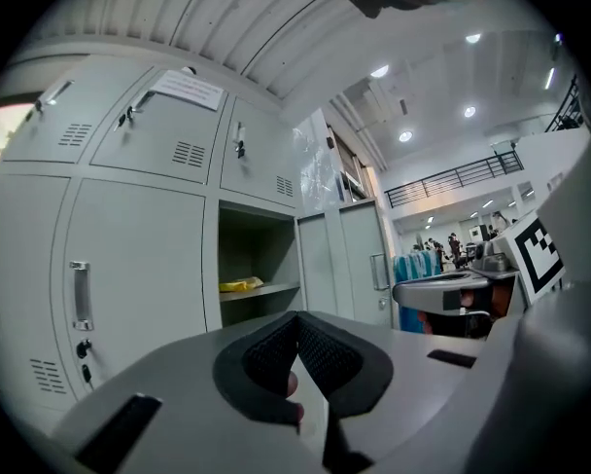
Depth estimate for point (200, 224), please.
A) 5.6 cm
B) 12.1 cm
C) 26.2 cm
C)
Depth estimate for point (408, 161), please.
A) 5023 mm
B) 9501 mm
A)
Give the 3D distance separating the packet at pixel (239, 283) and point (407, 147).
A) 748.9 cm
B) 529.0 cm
A)
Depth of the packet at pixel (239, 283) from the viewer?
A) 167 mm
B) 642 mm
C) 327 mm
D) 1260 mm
C)
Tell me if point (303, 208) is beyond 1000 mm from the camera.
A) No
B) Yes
A)
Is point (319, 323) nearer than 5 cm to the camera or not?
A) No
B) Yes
A)
